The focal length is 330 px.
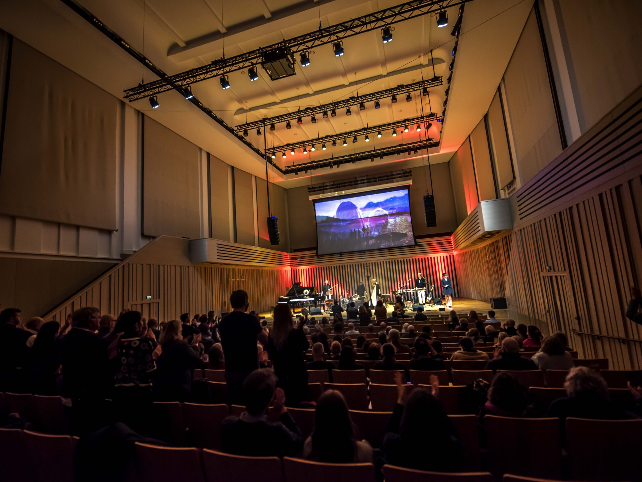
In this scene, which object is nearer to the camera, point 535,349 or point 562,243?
point 535,349

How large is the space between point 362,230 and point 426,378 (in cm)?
1324

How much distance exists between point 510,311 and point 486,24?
7.54 meters

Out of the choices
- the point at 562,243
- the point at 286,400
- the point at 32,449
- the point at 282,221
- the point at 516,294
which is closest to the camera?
the point at 32,449

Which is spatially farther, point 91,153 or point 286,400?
point 91,153

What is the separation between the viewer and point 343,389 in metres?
2.82

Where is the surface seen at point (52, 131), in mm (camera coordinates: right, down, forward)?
(-6110, -2494, 7444)

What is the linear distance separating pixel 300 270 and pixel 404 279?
5429mm

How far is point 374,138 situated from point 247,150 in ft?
19.5

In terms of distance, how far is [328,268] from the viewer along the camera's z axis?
1729cm

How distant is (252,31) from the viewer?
7.89 metres

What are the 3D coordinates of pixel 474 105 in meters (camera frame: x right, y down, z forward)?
(4.85, -4.28, 10.52)

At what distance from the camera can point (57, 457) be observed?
1.87 m

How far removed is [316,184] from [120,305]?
12185 millimetres

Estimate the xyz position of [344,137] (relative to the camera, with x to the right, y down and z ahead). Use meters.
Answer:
(0.98, -4.39, 14.00)

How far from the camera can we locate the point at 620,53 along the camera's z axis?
4503 mm

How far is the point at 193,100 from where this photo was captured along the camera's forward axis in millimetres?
9826

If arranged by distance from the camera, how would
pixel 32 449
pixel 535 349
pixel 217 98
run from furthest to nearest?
pixel 217 98 > pixel 535 349 > pixel 32 449

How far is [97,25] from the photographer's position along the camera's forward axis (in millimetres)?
6869

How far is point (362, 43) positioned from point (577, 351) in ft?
28.5

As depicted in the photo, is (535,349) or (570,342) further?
(570,342)

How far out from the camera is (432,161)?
16.7 metres

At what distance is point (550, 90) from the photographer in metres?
6.45
